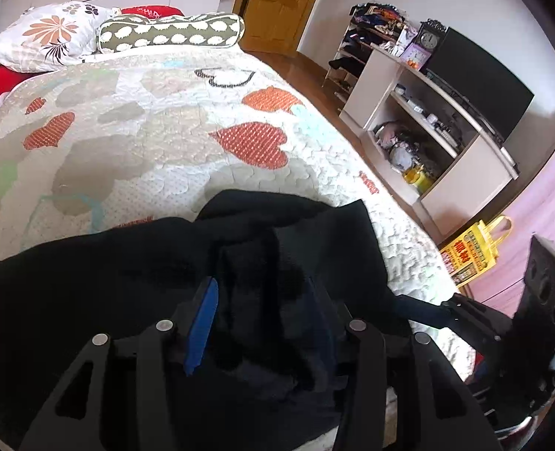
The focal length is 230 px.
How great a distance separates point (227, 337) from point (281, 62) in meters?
2.789

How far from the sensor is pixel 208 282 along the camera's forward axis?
100 mm

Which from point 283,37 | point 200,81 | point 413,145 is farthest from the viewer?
point 283,37

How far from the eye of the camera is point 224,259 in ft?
0.436

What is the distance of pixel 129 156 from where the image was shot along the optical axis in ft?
0.656

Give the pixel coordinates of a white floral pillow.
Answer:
(38,35)

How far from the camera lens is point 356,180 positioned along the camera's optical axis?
29.4cm

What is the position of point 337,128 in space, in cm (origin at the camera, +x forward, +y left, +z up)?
(151.9, -44.5, 69.5)

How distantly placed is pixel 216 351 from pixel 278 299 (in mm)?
48

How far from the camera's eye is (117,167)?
18.8 centimetres

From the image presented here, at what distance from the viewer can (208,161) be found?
8.90 inches

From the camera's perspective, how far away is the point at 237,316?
0.413ft

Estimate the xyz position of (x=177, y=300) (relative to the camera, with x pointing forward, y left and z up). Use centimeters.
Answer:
(11.9, 5.7, -4.3)

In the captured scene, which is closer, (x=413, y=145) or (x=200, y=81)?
(x=200, y=81)

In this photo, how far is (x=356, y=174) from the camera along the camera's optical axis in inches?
11.93

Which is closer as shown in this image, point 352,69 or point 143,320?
point 143,320

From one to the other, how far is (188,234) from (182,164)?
0.112m

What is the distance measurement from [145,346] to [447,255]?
131.3cm
